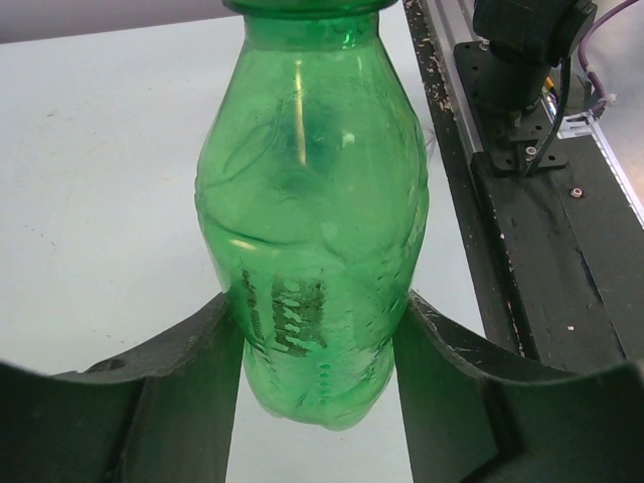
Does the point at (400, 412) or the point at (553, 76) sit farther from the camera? the point at (553, 76)
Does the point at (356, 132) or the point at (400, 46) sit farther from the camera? the point at (400, 46)
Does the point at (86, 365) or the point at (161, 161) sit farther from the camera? the point at (161, 161)
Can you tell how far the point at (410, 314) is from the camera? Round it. 12 centimetres
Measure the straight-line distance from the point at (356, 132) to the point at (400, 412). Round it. 26 centimetres
